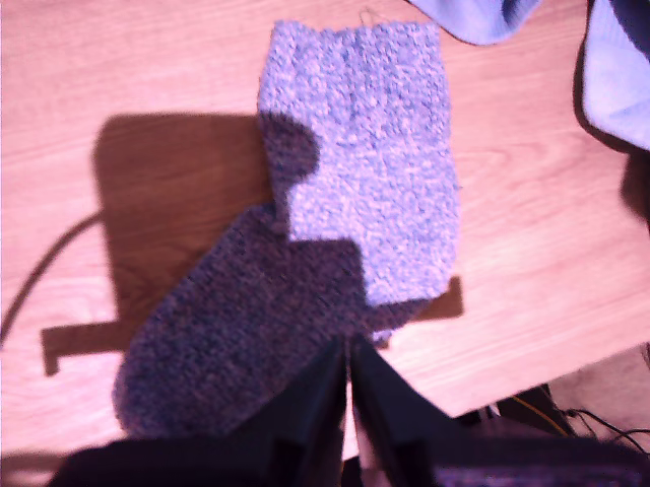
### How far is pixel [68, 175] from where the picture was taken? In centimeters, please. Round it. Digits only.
19

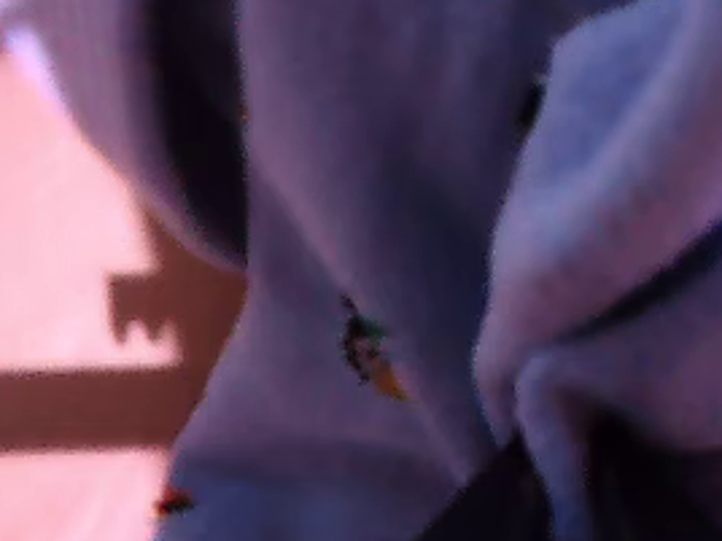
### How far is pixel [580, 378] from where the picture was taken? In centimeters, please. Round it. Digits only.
11

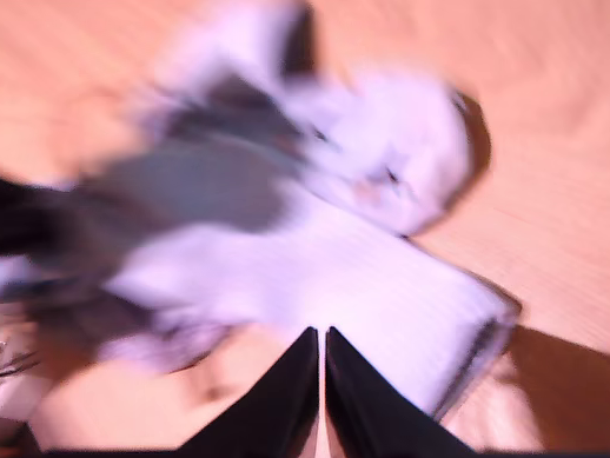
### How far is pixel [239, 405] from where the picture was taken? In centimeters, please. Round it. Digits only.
9

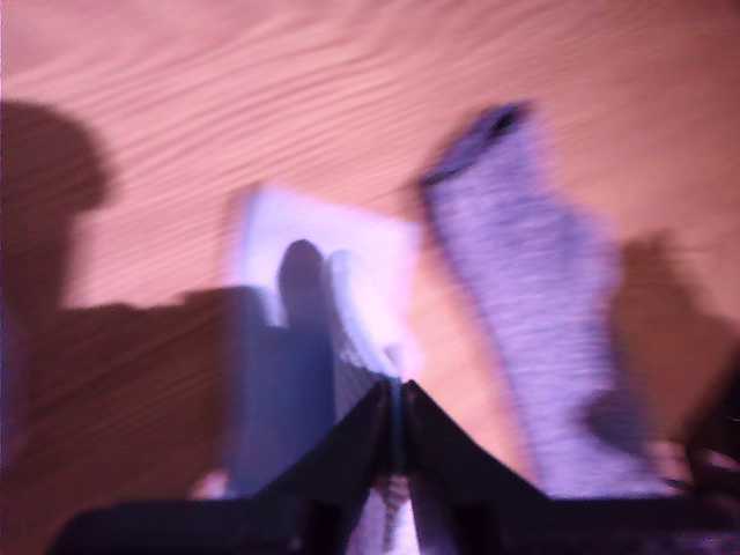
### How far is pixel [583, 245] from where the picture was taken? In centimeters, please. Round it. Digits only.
26

